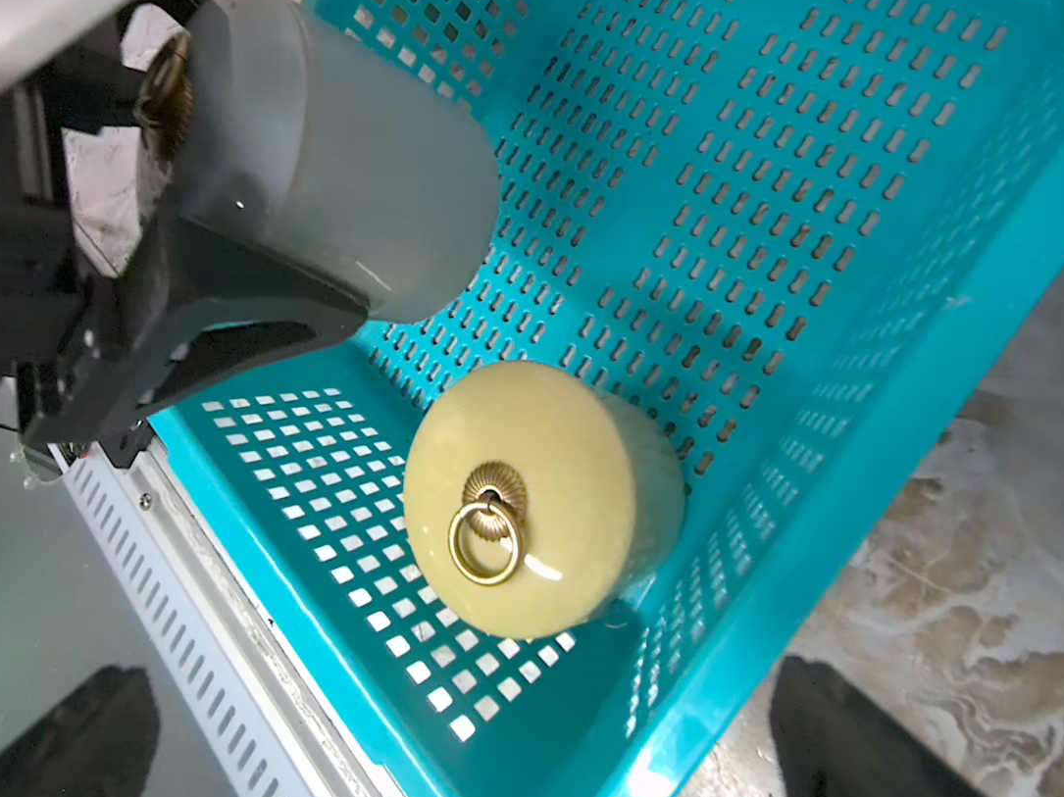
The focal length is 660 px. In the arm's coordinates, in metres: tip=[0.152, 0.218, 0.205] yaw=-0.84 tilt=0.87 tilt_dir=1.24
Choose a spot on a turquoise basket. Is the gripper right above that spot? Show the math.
Turquoise basket: pixel (996, 307)
Going straight down, the gripper lands at: (681, 601)
Error right in the image: about 0.082 m
Error up in the image: about 0.065 m
Image right, in the arm's axes = (cos(yaw), sin(yaw)) = (cos(-0.84), sin(-0.84)) = (0.667, -0.745)
Image up, in the arm's axes = (-sin(yaw), cos(yaw)) = (0.745, 0.667)
Move = error right * image right + error up * image up = 0.082 * (0.667, -0.745) + 0.065 * (0.745, 0.667) = (0.103, -0.018) m
New position = tip + move = (0.152, 0.218) + (0.103, -0.018) = (0.255, 0.200) m
Length of the move = sqrt(0.103^2 + (-0.018)^2) = 0.105 m
Lined up (within 0.02 m)? 0.105 >= 0.02, so no
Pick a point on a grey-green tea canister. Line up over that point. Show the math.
Grey-green tea canister: pixel (354, 165)
Going straight down, the gripper lands at: (681, 601)
Error right in the image: about -0.050 m
Error up in the image: about 0.104 m
Image right, in the arm's axes = (cos(yaw), sin(yaw)) = (cos(-0.84), sin(-0.84)) = (0.667, -0.745)
Image up, in the arm's axes = (-sin(yaw), cos(yaw)) = (0.745, 0.667)
Move = error right * image right + error up * image up = -0.050 * (0.667, -0.745) + 0.104 * (0.745, 0.667) = (0.044, 0.107) m
New position = tip + move = (0.152, 0.218) + (0.044, 0.107) = (0.196, 0.325) m
Length of the move = sqrt(0.044^2 + 0.107^2) = 0.116 m
Lined up before the move (within 0.02 m)? 0.116 >= 0.02, so no
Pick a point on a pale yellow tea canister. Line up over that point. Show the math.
Pale yellow tea canister: pixel (537, 500)
Going straight down, the gripper lands at: (681, 601)
Error right in the image: about -0.031 m
Error up in the image: about 0.027 m
Image right, in the arm's axes = (cos(yaw), sin(yaw)) = (cos(-0.84), sin(-0.84)) = (0.667, -0.745)
Image up, in the arm's axes = (-sin(yaw), cos(yaw)) = (0.745, 0.667)
Move = error right * image right + error up * image up = -0.031 * (0.667, -0.745) + 0.027 * (0.745, 0.667) = (-0.001, 0.041) m
New position = tip + move = (0.152, 0.218) + (-0.001, 0.041) = (0.151, 0.259) m
Length of the move = sqrt((-0.001)^2 + 0.041^2) = 0.041 m
Lined up before the move (within 0.02 m)? 0.041 >= 0.02, so no
